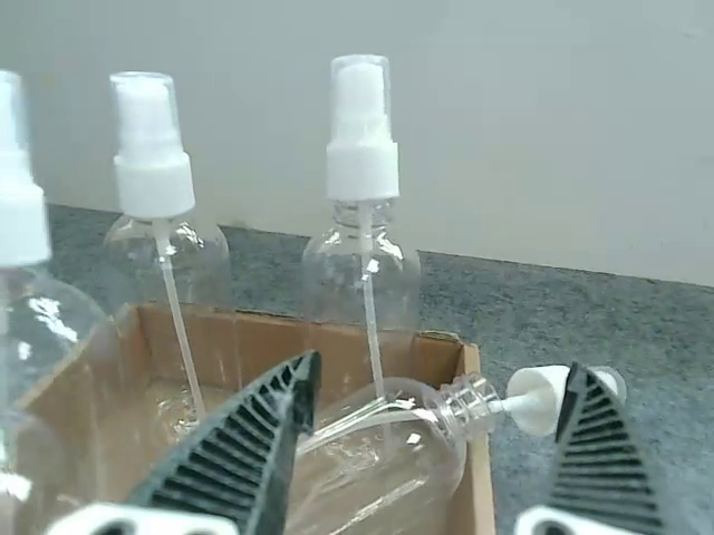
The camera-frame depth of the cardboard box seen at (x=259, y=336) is 218 mm.
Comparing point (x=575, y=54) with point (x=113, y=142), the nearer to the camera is point (x=575, y=54).
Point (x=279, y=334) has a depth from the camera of 217 mm.
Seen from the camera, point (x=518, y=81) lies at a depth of 313 mm.
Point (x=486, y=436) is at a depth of 160 mm.
